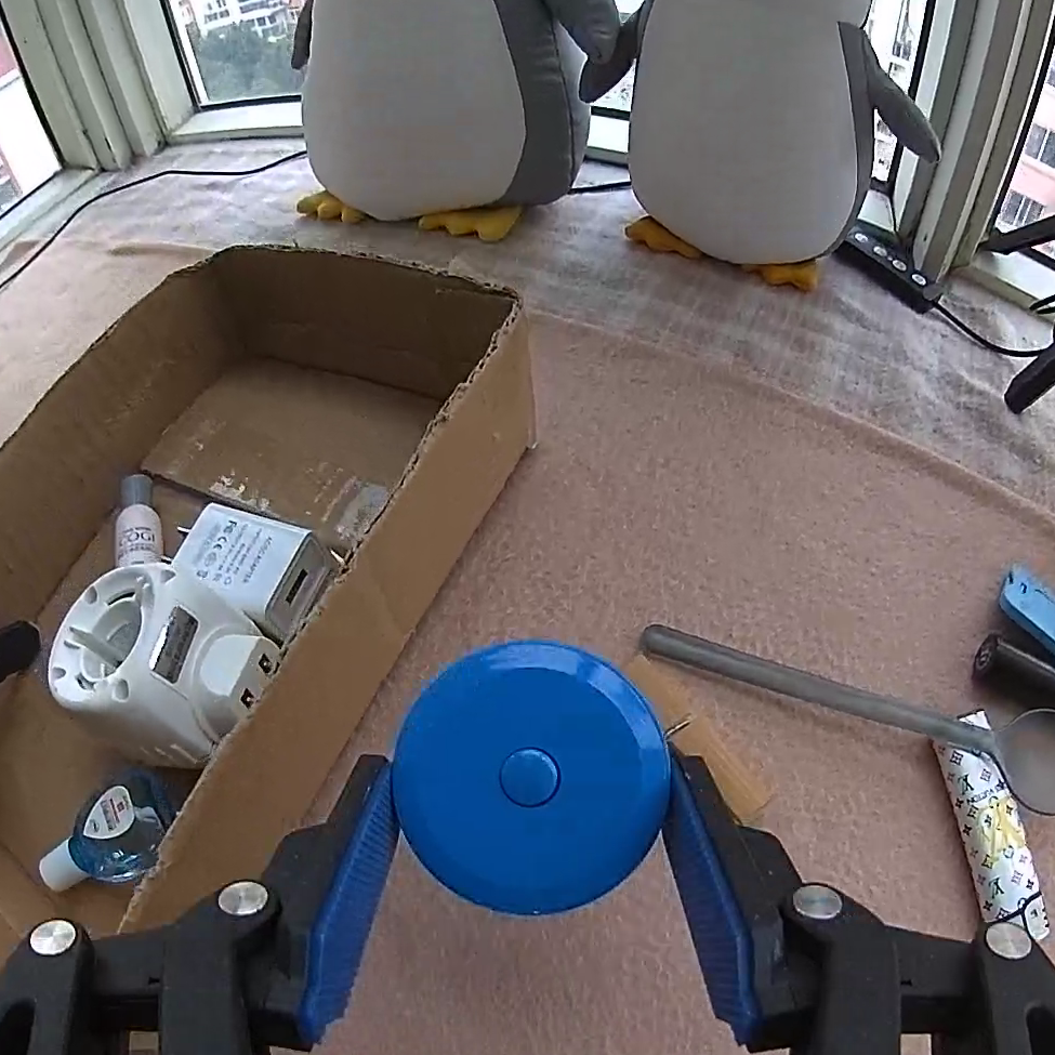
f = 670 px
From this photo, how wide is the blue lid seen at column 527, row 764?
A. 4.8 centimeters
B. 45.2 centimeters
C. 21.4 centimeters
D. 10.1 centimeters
A

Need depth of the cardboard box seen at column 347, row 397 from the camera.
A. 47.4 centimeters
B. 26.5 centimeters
B

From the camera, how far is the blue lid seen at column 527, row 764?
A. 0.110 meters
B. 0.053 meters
A

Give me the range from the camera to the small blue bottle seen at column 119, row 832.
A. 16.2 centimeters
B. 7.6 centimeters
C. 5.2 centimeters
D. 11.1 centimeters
A

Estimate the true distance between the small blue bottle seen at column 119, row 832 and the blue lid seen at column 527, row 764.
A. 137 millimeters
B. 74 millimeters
A

